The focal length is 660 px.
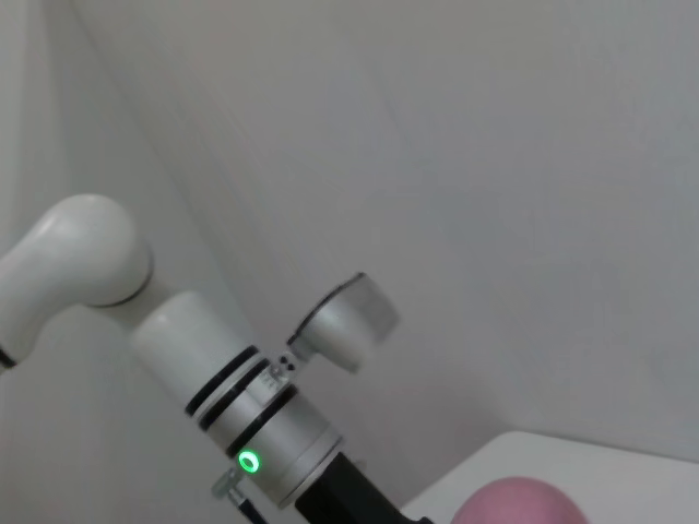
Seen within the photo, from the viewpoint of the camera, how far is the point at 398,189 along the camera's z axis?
0.772 m

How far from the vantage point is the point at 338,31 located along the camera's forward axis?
2.384 feet

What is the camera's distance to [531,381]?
0.748m

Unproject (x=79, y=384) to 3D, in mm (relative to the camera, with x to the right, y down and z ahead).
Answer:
(-457, 200, 1097)

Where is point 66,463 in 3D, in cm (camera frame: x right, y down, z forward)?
(-48.7, 33.5, 111.9)

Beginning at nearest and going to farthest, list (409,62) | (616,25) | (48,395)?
(616,25)
(409,62)
(48,395)

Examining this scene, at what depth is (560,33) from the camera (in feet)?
1.671

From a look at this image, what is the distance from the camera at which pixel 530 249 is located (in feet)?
2.122

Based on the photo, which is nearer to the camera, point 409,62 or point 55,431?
point 409,62

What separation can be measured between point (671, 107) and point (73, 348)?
953 millimetres

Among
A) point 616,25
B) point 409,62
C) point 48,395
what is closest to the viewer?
point 616,25

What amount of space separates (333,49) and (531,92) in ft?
0.904

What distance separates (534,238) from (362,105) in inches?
10.03

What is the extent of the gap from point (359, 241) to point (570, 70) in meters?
0.426

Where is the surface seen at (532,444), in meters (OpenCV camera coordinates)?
(0.206, 0.213, 0.782)

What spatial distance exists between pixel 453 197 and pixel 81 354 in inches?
27.89

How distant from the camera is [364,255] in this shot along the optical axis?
899 millimetres

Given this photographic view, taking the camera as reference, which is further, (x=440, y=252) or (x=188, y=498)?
(x=188, y=498)

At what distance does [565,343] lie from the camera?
0.674 m

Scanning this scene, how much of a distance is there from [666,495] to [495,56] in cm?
41.6

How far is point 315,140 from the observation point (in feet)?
2.824

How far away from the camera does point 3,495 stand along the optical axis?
1.117 metres

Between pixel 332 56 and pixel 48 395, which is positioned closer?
pixel 332 56
